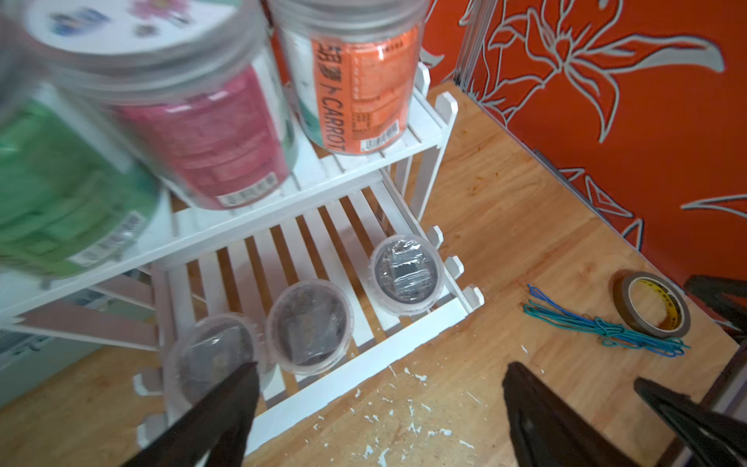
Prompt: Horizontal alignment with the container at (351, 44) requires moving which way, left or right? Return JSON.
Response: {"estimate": "left"}

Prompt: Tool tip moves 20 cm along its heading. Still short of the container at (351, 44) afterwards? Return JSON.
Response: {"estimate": false}

